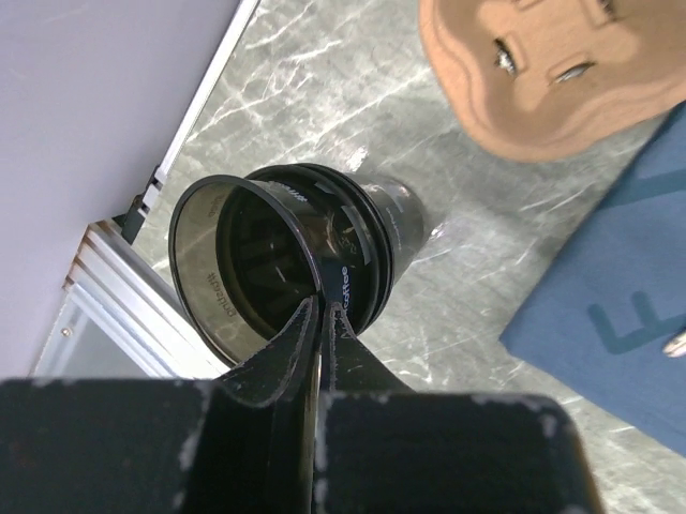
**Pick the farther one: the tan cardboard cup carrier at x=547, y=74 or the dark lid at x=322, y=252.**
It would be the tan cardboard cup carrier.

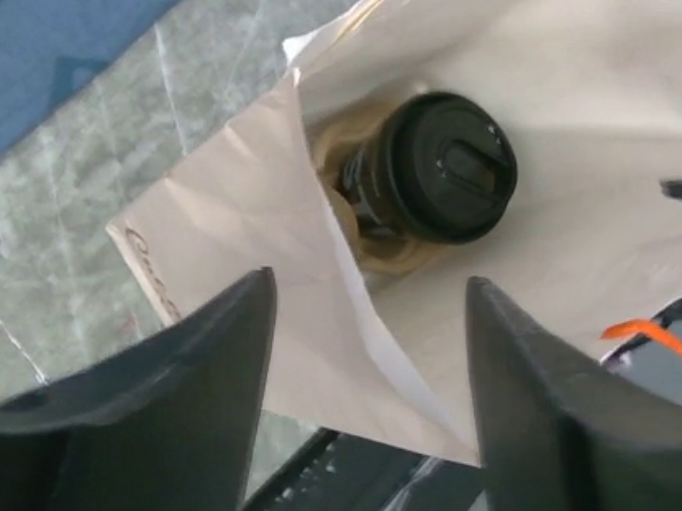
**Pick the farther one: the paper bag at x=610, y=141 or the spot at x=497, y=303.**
It would be the paper bag at x=610, y=141.

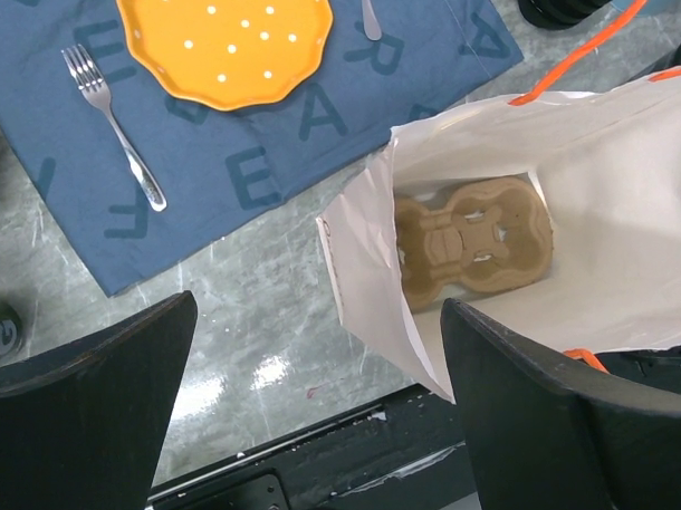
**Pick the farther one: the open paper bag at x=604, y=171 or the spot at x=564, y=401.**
It would be the open paper bag at x=604, y=171.

